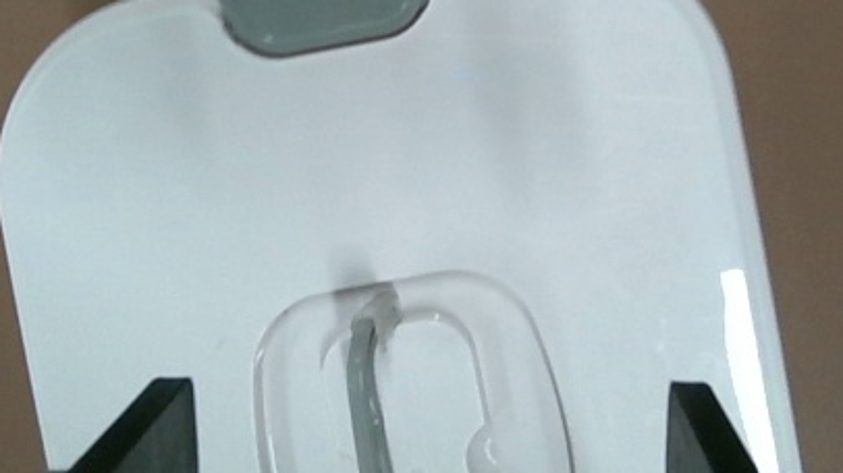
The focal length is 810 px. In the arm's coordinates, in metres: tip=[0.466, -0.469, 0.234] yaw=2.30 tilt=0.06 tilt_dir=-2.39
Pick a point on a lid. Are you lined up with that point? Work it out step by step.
Lid: pixel (430, 231)
Spot straight below the gripper: (449, 316)
Offset right in the image ≈ -0.006 m
Offset up in the image ≈ 0.027 m
Image right, in the arm's axes = (cos(yaw), sin(yaw)) = (cos(2.30), sin(2.30)) = (-0.666, 0.746)
Image up, in the arm's axes = (-sin(yaw), cos(yaw)) = (-0.746, -0.666)
Move = offset right * image right + offset up * image up = -0.006 * (-0.666, 0.746) + 0.027 * (-0.746, -0.666) = (-0.016, -0.022) m
Goal = tip + move = (0.466, -0.469) + (-0.016, -0.022) = (0.450, -0.491) m
Length of the move = sqrt((-0.016)^2 + (-0.022)^2) = 0.027 m
Lined up (within 0.02 m)? 0.027 >= 0.02, so no
